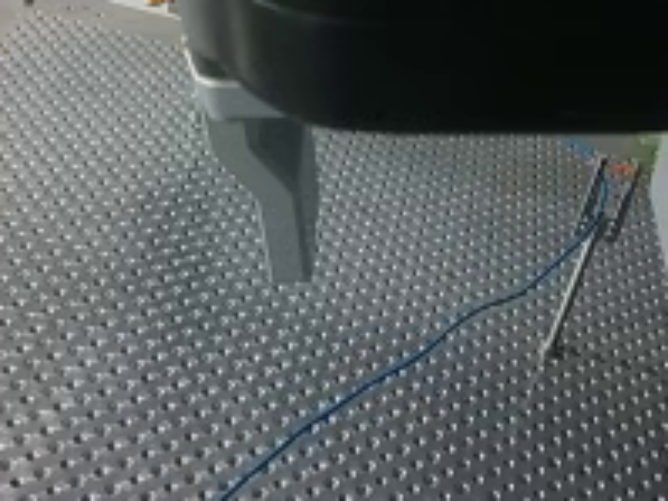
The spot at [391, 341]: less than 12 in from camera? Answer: No
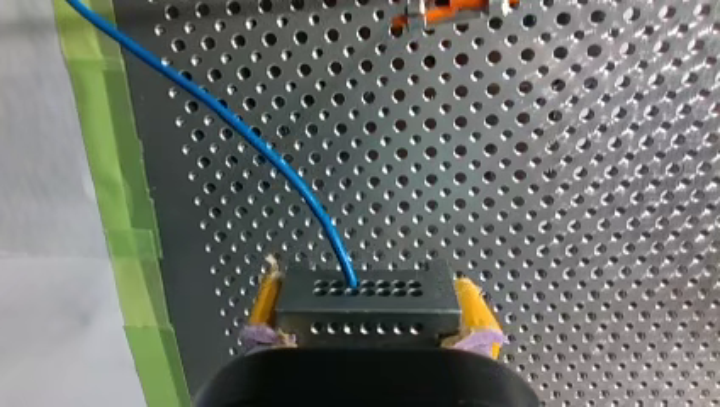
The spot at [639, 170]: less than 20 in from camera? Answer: Yes
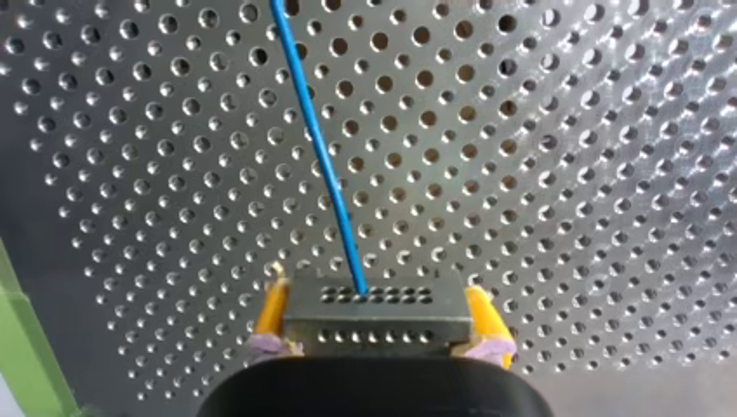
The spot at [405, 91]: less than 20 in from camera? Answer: Yes
